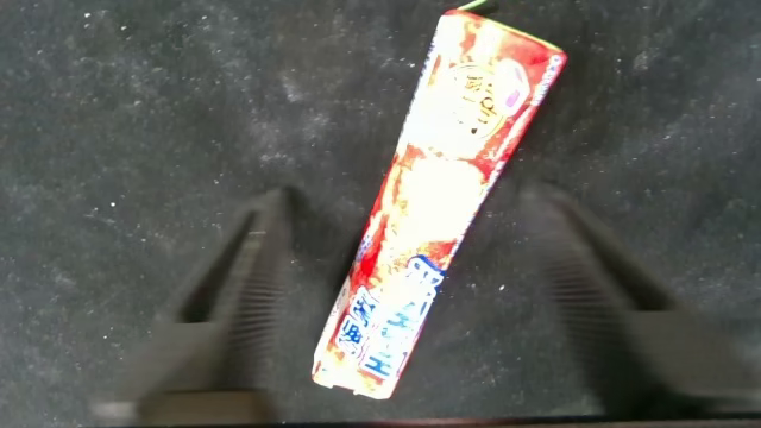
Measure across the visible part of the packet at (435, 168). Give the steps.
Physical span ~ 12.2 cm
Edges: (322, 385), (509, 27)
Apparent span = sqrt((509 - 322)**2 + (385 - 27)**2) = 404 px
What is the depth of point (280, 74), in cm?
10.7
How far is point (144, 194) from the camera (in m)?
0.122
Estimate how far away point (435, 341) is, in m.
0.148
